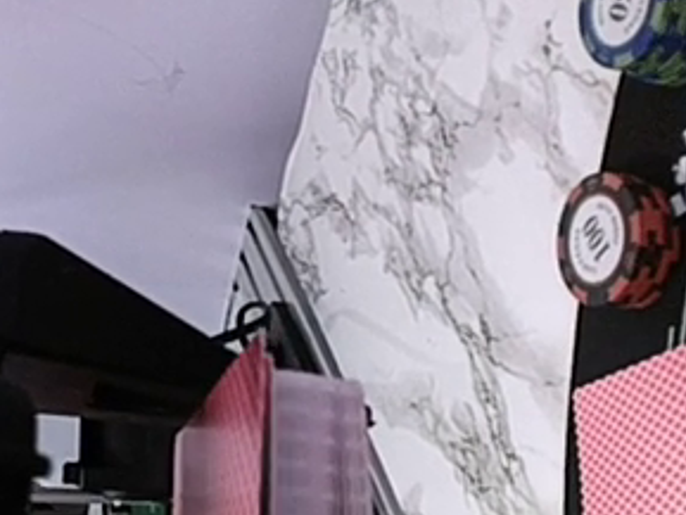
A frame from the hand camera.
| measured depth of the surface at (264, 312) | 58.2 cm. |
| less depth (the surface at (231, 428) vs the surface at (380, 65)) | The surface at (231, 428). |
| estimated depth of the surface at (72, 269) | 13.3 cm. |
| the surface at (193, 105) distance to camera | 61.3 cm. |
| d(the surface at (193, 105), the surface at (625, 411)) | 45.2 cm. |
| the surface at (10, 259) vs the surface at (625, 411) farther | The surface at (625, 411). |
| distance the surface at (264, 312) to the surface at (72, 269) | 45.0 cm. |
